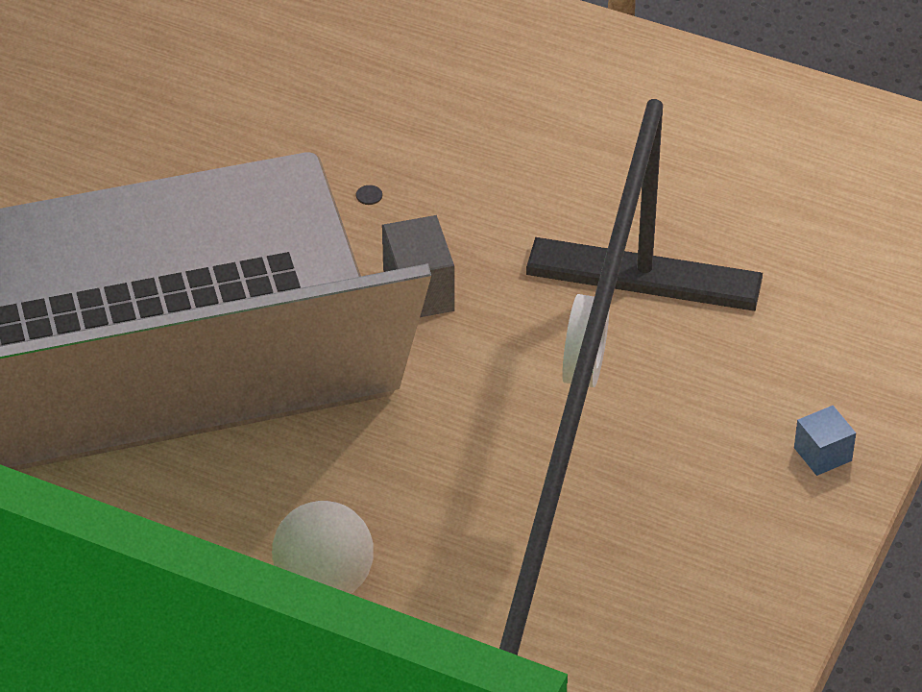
> Quick one: depth of the block at (419,250), in meters? Digits only.
2.00
> Not the pixel distance, the real one: how far is the block at (419,250) from the laptop at (198,349), in meters? Digits only.
0.26
> How far back from the lens is the ball at (325,545), in meters? Digits only.
1.81
> Guess how far the surface at (227,91) is from the lens. I need it in meters. Digits only.
2.18
> Please determine how far apart the cube at (824,440) and the ball at (325,545) are. I need it in meters. Digits only.
0.34
> Tell me the distance from the viewpoint to the surface at (654,272). I need it in meters. Digits only.
2.04
